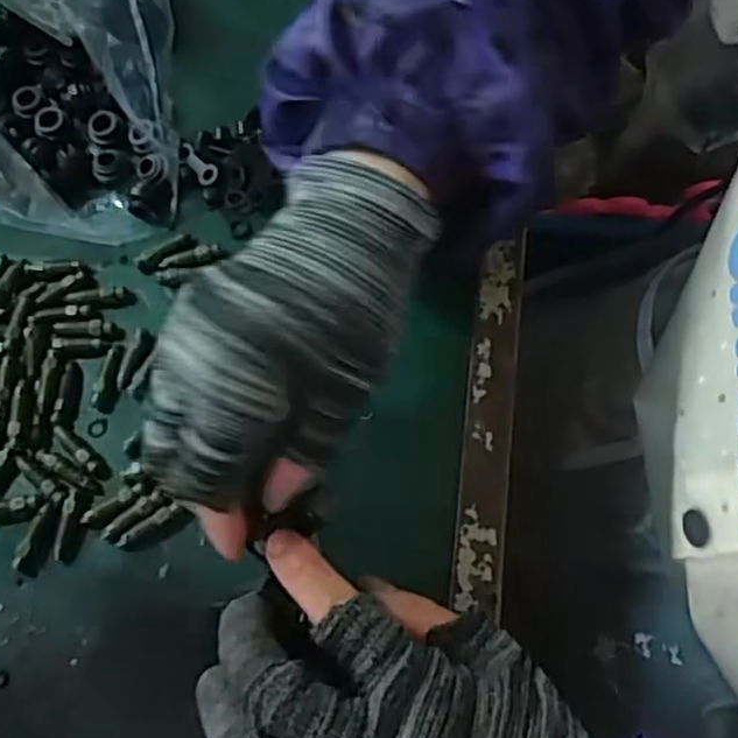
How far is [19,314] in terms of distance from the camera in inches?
13.80

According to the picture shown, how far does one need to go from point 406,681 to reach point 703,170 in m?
0.487

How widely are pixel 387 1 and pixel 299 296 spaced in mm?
97

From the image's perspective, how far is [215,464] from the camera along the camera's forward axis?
23.0 cm

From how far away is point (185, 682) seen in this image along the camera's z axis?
0.310 meters

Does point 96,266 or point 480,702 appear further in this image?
point 96,266

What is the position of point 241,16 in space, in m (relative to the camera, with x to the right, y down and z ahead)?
(-0.068, -0.188, 0.420)

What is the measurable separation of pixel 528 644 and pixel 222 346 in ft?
0.860

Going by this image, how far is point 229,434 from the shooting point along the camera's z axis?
0.745ft

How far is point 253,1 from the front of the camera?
1.390 feet

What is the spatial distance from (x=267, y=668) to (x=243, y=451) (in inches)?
2.48

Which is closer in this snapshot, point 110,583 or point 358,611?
point 358,611

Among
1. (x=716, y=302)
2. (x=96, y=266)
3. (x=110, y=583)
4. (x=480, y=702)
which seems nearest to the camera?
(x=480, y=702)

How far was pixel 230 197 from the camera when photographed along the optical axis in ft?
1.229

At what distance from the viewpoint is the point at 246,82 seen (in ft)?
1.317

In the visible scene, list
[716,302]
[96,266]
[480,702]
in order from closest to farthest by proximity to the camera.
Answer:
[480,702] < [716,302] < [96,266]

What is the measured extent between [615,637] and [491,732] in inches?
6.32

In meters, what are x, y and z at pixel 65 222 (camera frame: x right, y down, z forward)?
(-0.138, -0.067, 0.356)

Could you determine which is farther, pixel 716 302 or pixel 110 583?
pixel 110 583

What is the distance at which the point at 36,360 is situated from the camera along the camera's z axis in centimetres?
34.4

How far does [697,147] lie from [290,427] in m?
0.475

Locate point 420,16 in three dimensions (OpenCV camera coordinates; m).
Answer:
(0.015, -0.106, 0.238)

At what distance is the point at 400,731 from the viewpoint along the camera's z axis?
227 mm
